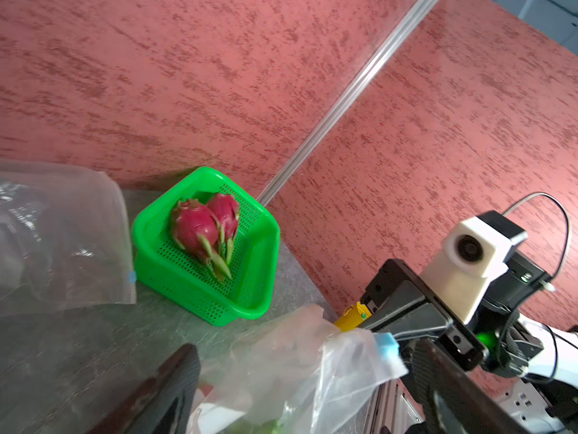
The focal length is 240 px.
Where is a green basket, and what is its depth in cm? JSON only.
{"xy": [167, 268], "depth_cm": 36.0}
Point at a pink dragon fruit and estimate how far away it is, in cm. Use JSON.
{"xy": [196, 225], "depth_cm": 49.0}
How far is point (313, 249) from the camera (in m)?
0.925
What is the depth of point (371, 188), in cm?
83.6
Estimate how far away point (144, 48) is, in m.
0.373
